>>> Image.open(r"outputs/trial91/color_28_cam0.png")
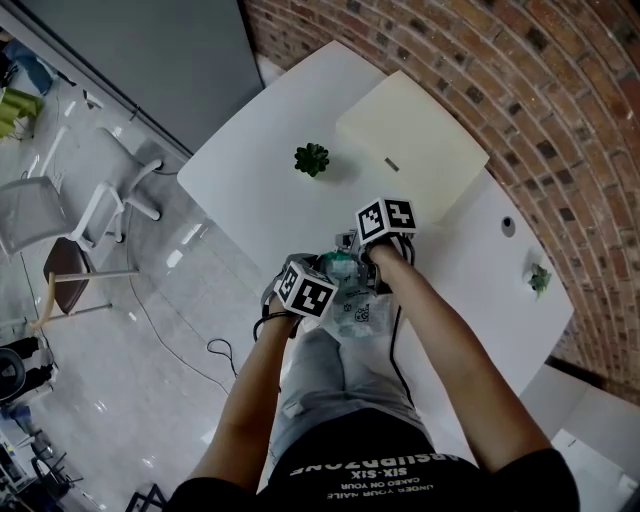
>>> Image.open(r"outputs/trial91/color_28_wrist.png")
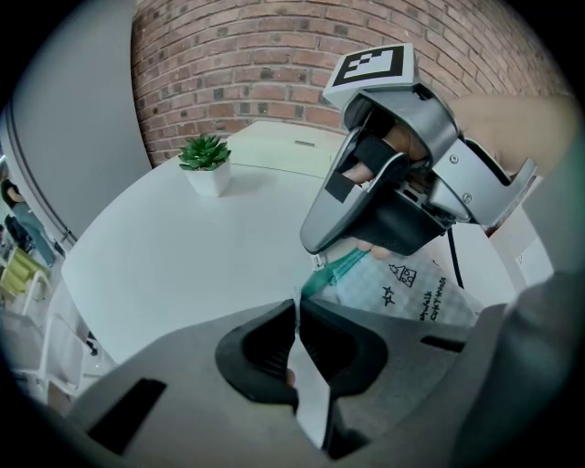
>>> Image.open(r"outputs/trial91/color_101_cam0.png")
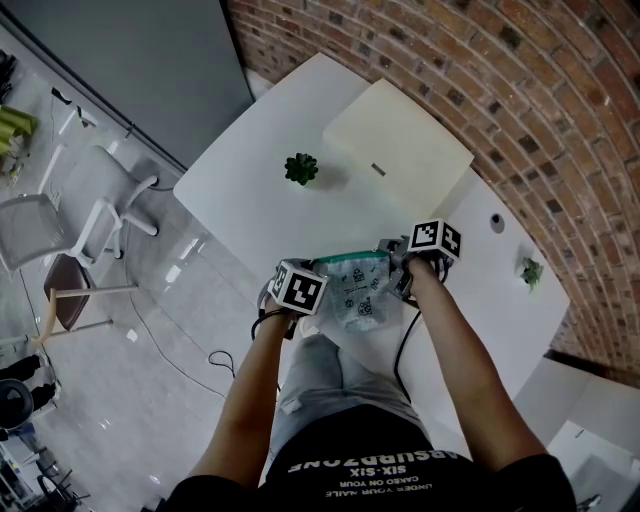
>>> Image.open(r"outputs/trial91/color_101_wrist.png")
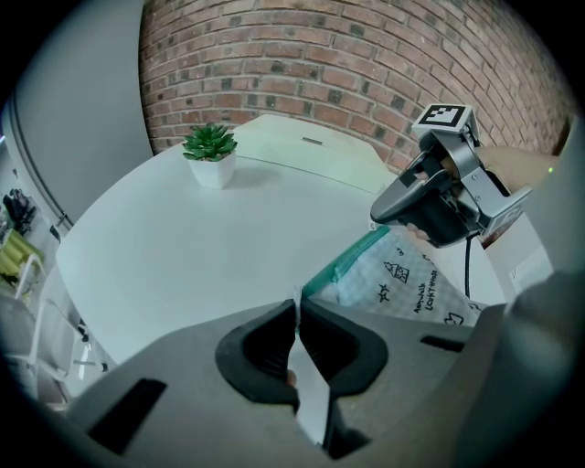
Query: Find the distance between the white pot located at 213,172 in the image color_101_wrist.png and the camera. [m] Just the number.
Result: 0.157
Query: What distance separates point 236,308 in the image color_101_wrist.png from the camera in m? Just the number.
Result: 0.101
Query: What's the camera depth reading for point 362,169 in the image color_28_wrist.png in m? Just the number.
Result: 0.080
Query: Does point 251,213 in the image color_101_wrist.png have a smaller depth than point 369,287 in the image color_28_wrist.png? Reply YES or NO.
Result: NO
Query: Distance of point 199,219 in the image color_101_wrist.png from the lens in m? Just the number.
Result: 0.147
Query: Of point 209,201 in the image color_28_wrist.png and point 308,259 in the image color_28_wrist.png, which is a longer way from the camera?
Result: point 209,201 in the image color_28_wrist.png
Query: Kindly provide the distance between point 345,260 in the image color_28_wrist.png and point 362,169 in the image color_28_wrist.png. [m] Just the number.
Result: 0.080
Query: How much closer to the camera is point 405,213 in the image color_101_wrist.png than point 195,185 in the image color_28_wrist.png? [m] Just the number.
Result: 0.024
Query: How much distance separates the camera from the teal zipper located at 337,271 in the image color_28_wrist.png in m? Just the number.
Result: 0.117
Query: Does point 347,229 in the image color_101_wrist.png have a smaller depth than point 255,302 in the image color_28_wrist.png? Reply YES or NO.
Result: NO
